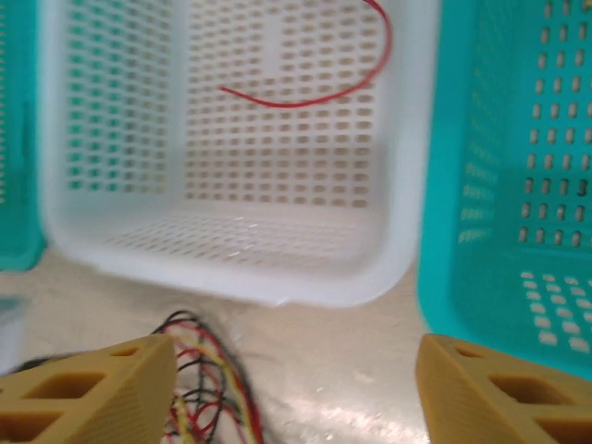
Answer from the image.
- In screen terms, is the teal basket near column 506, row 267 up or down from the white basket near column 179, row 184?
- down
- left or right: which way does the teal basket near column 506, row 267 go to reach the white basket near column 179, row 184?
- left
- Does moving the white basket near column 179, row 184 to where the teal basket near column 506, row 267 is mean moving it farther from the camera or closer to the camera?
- closer
